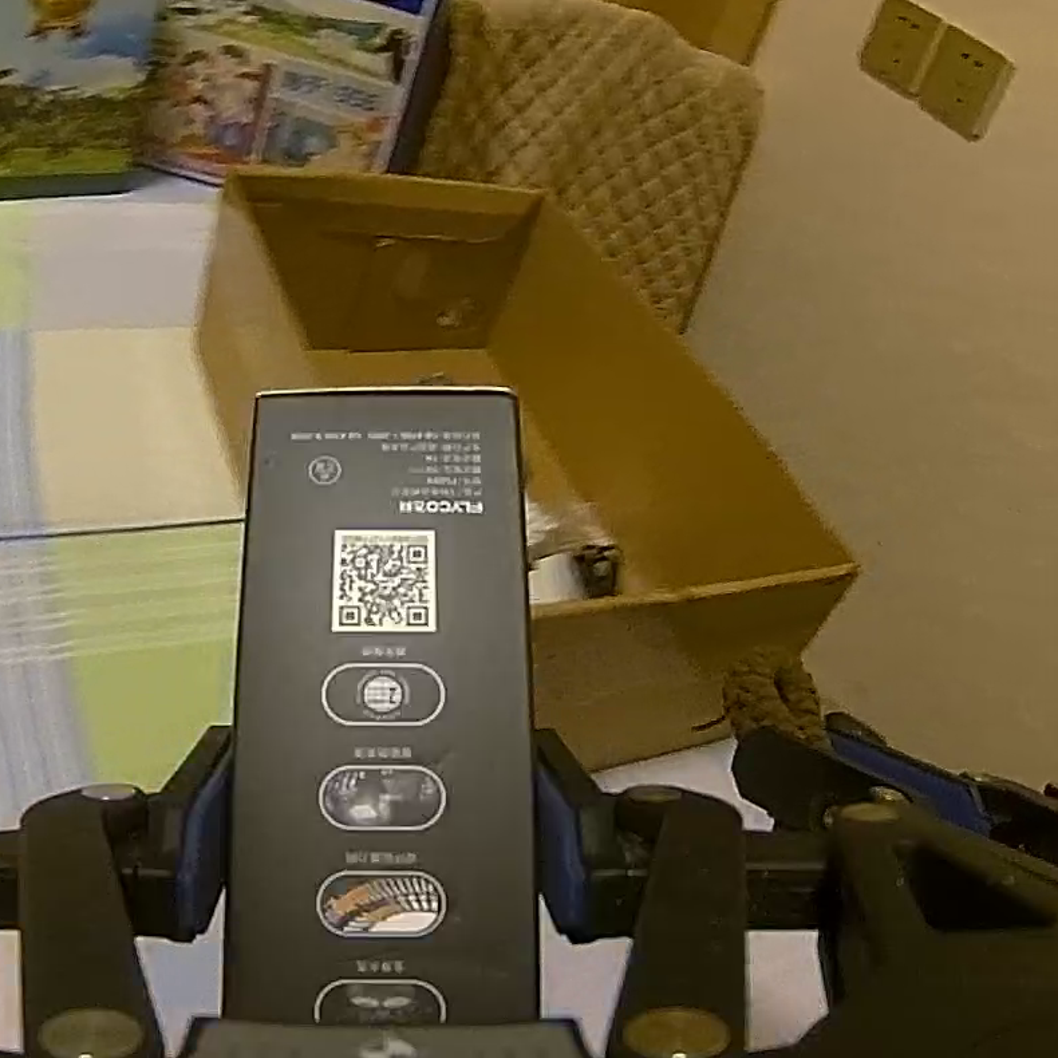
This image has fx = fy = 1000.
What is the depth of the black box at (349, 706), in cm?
13.9
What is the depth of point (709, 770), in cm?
47.9
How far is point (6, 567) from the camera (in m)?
0.46
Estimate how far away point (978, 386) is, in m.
0.82
